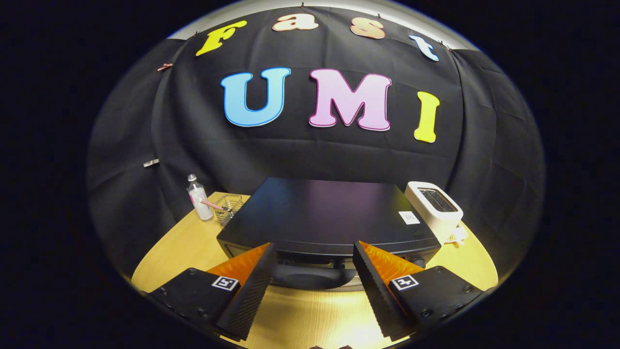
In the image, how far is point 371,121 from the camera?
24.50 inches

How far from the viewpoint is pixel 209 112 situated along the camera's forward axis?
0.545 meters

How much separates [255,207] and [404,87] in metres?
0.833

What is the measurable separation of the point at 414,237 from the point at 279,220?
0.630 feet

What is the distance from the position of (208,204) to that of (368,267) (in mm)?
426

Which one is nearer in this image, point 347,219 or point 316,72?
point 347,219

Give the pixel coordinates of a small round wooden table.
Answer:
[189,247]

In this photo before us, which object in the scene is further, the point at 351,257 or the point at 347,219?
the point at 347,219

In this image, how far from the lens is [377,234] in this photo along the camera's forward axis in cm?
18.5

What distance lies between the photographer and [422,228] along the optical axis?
19.0 centimetres

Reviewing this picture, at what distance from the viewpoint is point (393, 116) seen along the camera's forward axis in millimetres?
609

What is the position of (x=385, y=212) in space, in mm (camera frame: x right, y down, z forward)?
(114, 58, 232)

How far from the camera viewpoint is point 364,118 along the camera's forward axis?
61.6 cm

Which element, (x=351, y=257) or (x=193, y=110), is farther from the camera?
(x=193, y=110)

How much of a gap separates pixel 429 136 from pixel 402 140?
19.3 cm

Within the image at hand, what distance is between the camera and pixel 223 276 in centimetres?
7.1

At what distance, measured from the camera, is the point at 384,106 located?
23.34 inches

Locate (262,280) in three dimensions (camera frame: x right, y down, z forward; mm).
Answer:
(-37, 80, 86)
